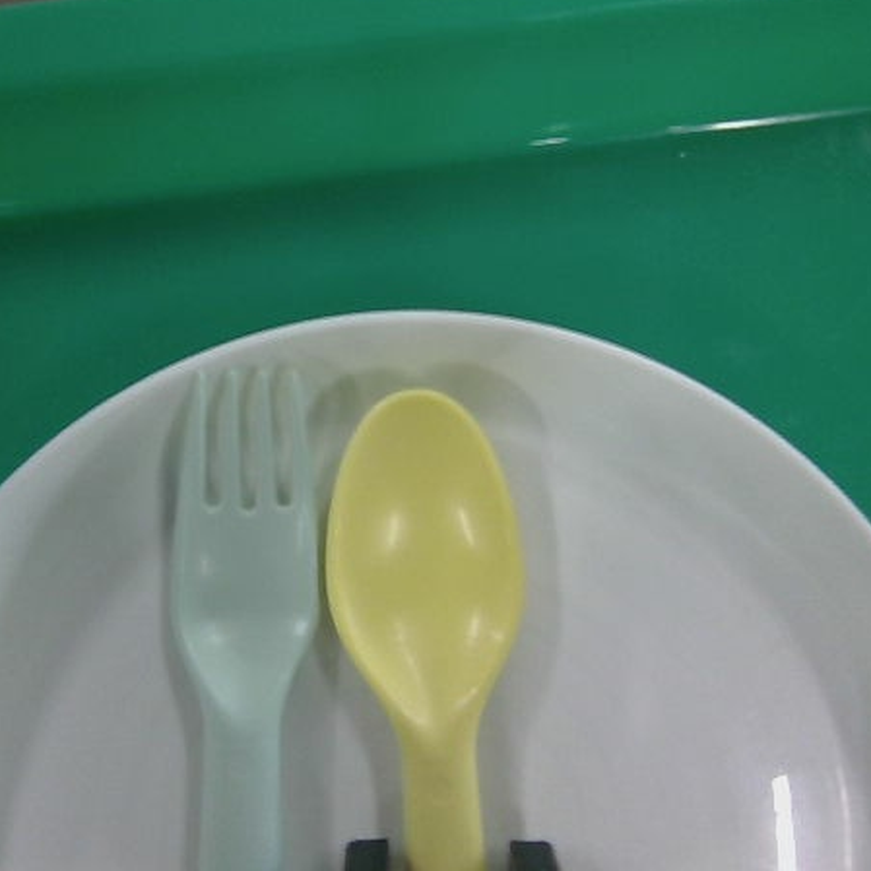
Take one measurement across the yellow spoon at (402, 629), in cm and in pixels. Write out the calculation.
True size ≈ 3.0 cm
Edge pixels: (336, 629), (516, 629)
Size in the image = 516 - 336 = 180 px
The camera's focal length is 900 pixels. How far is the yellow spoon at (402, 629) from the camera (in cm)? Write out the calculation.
Distance from the camera = focal length · true size / size in the image = 900 · 3.0 / 180 = 15.0 cm
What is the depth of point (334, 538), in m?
0.152
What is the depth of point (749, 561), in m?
0.155
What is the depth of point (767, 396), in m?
0.167
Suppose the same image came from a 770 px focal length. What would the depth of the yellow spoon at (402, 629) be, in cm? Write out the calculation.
Distance from the camera = focal length · true size / size in the image = 770 · 3.0 / 180 = 12.8 cm
